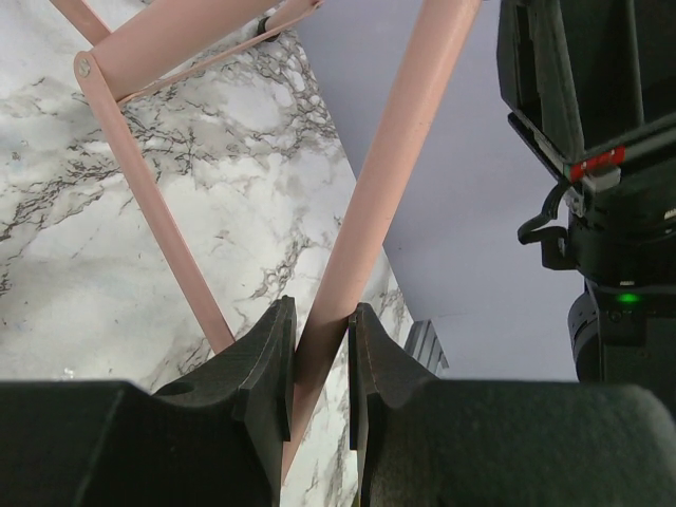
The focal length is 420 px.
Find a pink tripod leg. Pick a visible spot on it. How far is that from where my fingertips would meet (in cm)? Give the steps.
Where the fingertips would meet: at (322, 311), depth ≈ 14.9 cm
Pink tripod leg: at (445, 21), depth ≈ 9.9 cm
Ahead = object depth - fingertip depth = 9.9 - 14.9 = -5.0 cm
Right of the fingertips ≈ 3.2 cm
Down from the fingertips ≈ -7.6 cm
Total distance = √(ahead² + right² + down²) = √((-5.0)² + 3.2² + (-7.6)²) = 9.6 cm
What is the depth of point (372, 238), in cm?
11.9
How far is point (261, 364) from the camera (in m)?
0.088
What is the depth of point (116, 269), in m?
0.214
